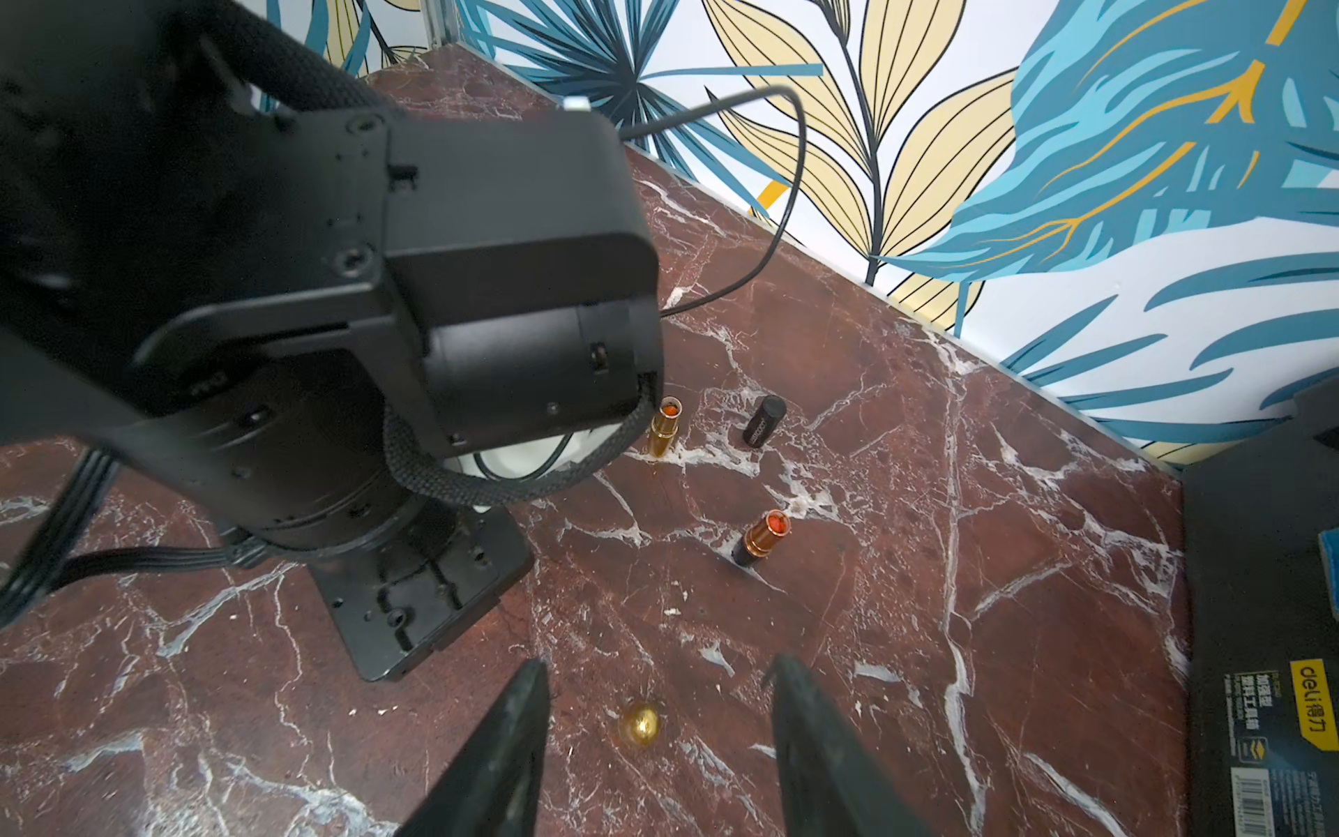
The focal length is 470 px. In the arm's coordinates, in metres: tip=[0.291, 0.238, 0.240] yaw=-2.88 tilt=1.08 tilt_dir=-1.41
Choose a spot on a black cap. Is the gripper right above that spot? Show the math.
Black cap: at (761, 423)
Going straight down, the gripper lands at: (587, 736)
Error right in the image ≈ 0.115 m
Error up in the image ≈ 0.195 m
Image right, in the arm's axes = (cos(yaw), sin(yaw)) = (cos(-2.88), sin(-2.88)) = (-0.966, -0.259)
Image up, in the arm's axes = (-sin(yaw), cos(yaw)) = (0.259, -0.966)
Move = error right × image right + error up × image up = 0.115 × (-0.966, -0.259) + 0.195 × (0.259, -0.966) = (-0.061, -0.218) m
Target = tip + move = (0.291, 0.238) + (-0.061, -0.218) = (0.230, 0.020) m
Length of the move = √((-0.061)² + (-0.218)²) = 0.226 m
Lined up (within 0.02 m)? 0.226 ≥ 0.02, so no
